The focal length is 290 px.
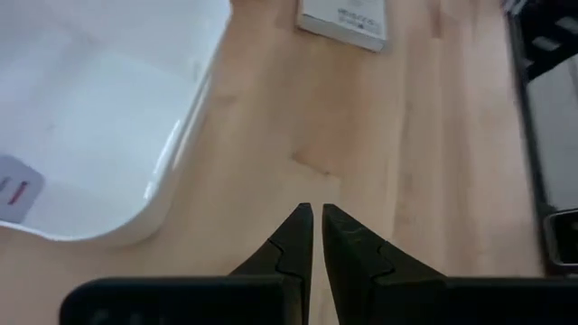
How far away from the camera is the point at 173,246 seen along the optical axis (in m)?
0.173

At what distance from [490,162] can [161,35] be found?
294mm

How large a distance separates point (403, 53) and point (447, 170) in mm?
127

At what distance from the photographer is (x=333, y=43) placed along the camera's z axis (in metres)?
0.272

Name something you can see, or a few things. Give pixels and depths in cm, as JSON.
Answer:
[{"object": "white rectangular plastic bin", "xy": [100, 118], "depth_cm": 18.8}]

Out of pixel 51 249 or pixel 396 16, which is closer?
pixel 51 249

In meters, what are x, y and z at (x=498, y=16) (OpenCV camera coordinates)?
(0.273, -0.195, 0.380)

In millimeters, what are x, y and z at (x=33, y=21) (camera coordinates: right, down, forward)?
(-176, -98, 198)

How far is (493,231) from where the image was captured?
24.0cm

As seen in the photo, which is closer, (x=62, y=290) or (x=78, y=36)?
(x=62, y=290)

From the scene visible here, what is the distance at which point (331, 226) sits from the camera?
8.5 cm

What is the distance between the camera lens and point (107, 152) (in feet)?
0.595

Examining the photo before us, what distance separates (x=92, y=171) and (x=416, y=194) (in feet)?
0.749

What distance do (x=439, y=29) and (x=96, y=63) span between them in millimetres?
341

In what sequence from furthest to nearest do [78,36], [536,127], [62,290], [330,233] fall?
[536,127], [78,36], [62,290], [330,233]

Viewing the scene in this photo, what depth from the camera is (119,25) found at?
0.192 metres

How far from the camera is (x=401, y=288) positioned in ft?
0.152

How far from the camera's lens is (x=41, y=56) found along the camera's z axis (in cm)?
19.2
